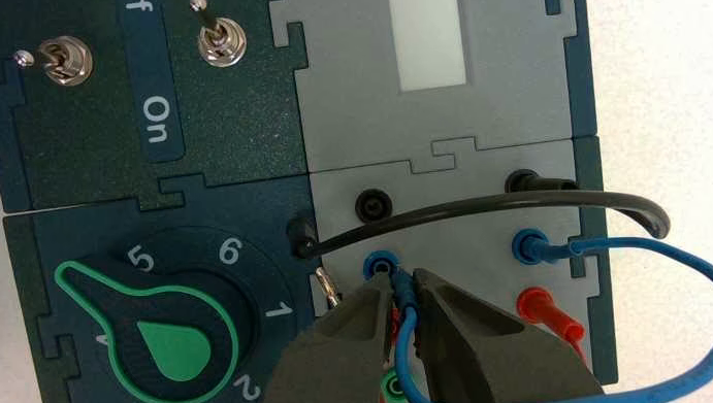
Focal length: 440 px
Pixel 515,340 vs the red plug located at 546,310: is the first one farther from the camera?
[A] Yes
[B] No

[B]

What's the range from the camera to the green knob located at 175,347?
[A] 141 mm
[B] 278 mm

[A]

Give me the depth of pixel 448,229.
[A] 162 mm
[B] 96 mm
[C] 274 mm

[A]

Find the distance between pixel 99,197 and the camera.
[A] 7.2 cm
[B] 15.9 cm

[B]

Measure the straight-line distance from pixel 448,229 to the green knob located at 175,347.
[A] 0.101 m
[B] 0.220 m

[A]

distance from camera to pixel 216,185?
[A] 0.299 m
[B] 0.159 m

[B]

